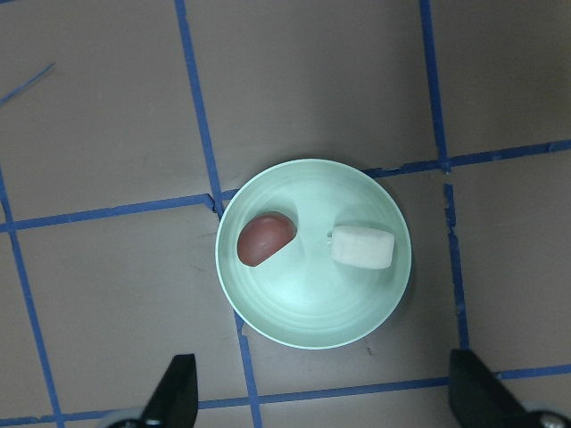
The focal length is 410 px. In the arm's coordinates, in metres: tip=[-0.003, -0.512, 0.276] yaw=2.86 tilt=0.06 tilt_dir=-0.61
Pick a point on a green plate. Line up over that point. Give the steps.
Green plate: pixel (306, 300)
Going straight down, the gripper lands at: (317, 243)
Offset right in the picture ≈ -0.013 m
Offset up in the picture ≈ -0.064 m
Picture right, in the arm's axes = (cos(yaw), sin(yaw)) = (cos(2.86), sin(2.86)) = (-0.961, 0.278)
Picture up, in the arm's axes = (-sin(yaw), cos(yaw)) = (-0.278, -0.961)
Move = offset right × picture right + offset up × picture up = -0.013 × (-0.961, 0.278) + (-0.064) × (-0.278, -0.961) = (0.030, 0.058) m
Target = tip + move = (-0.003, -0.512) + (0.030, 0.058) = (0.027, -0.454) m
Distance to move = √(0.030² + 0.058²) = 0.065 m
Lined up to begin with (within 0.02 m)? 0.065 ≥ 0.02, so no
